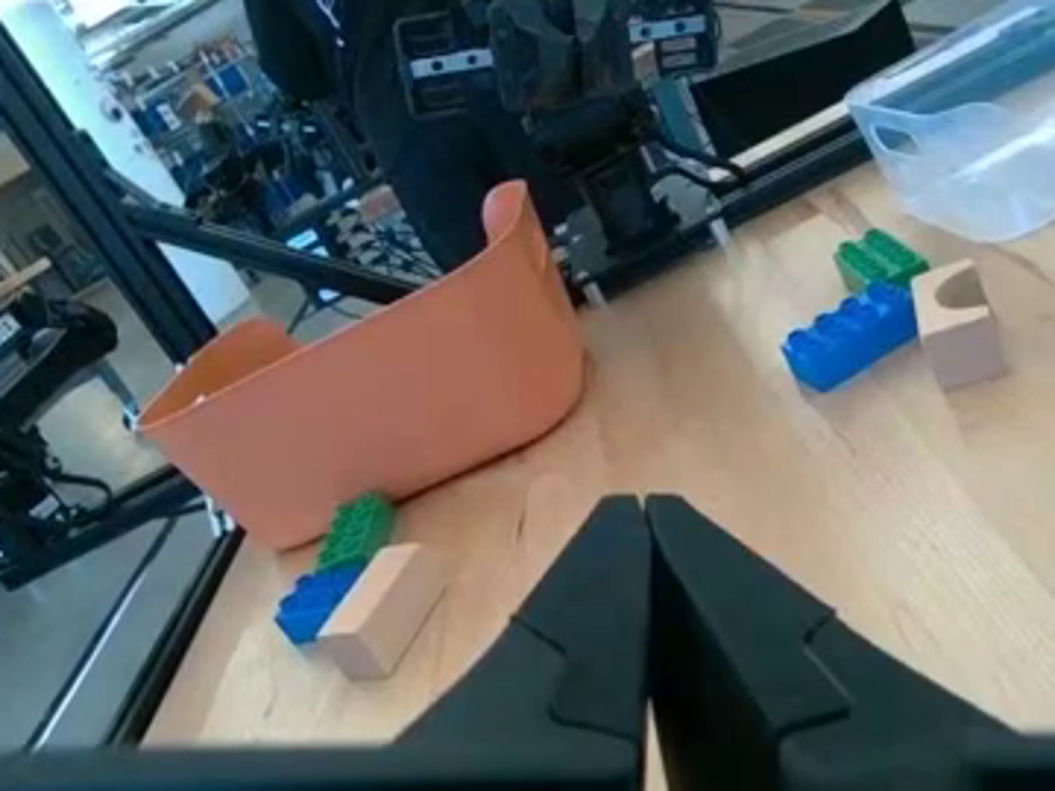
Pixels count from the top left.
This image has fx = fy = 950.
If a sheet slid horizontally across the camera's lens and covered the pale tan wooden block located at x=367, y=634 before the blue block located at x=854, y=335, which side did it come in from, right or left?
left
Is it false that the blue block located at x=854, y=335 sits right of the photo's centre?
no
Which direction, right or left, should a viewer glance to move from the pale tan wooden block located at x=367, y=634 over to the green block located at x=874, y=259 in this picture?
right
